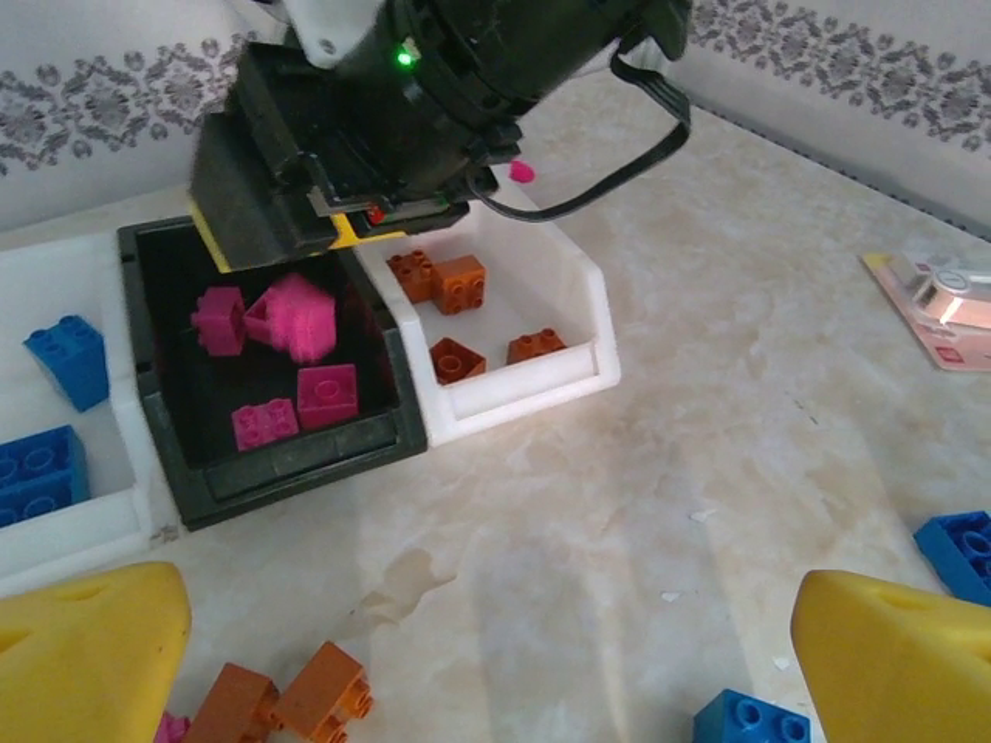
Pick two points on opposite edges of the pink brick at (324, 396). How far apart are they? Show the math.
Actual span ≈ 3.2 cm
Edges: (298, 399), (357, 394)
Apparent span = √((357 - 298)² + (399 - 394)²) = 59 px
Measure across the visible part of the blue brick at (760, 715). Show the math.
Actual span ≈ 4.2 cm
Edges: (696, 715), (802, 715)
Apparent span = 802 - 696 = 106 px
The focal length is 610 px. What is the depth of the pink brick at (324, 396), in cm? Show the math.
Distance = focal length · actual span / apparent span = 610 · 3.2 / 59 = 33.1 cm
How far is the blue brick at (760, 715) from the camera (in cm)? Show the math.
Distance = focal length · actual span / apparent span = 610 · 4.2 / 106 = 24.2 cm
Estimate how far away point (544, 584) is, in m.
0.297
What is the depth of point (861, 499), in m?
0.341
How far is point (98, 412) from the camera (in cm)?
35.1
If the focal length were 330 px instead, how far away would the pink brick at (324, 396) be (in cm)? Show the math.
Distance = focal length · actual span / apparent span = 330 · 3.2 / 59 = 17.9 cm
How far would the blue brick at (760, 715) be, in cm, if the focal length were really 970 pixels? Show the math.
Distance = focal length · actual span / apparent span = 970 · 4.2 / 106 = 38.4 cm
